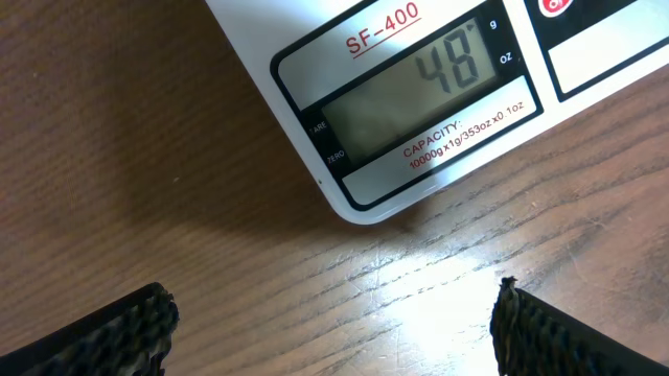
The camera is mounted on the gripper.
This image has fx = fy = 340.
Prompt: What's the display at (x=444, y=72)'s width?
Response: That'd be about 2.0 cm.

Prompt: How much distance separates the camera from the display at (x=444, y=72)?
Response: Looks like 10.2 cm.

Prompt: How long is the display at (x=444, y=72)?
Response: 5.2 cm end to end.

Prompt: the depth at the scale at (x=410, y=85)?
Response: About 10.2 cm from the camera.

